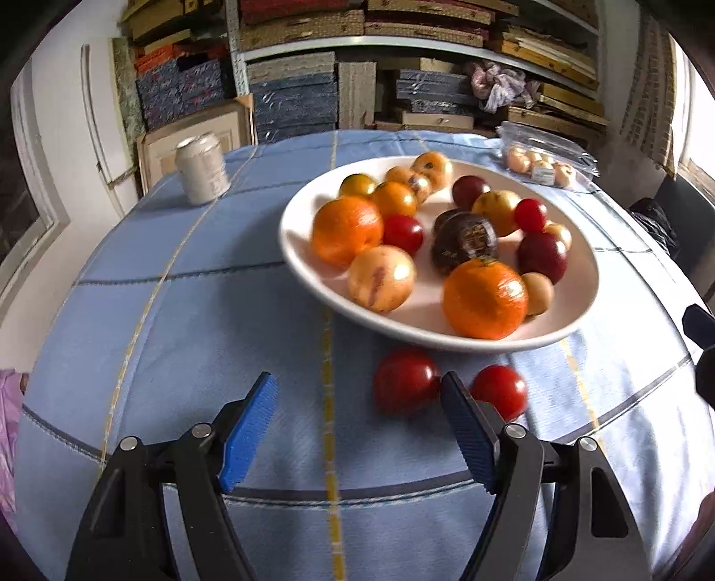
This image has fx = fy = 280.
Operator: Please report the distance between the lens and the white bowl at pixel column 577, row 313. (in meters) Number only.
Robot: 0.127
Operator: Please report the distance between the lens and the surface at column 300, row 454. (in meters) Number only.
Robot: 0.118
Operator: Please report the distance between the lens and the surface at column 159, row 116. (in meters) Number only.
Robot: 0.891
Operator: Please report the distance between the lens and the surface at column 534, row 103. (in meters) Number only.
Robot: 0.833
Operator: Please report the distance between the lens and the surface at column 571, row 403. (in meters) Number only.
Robot: 0.122
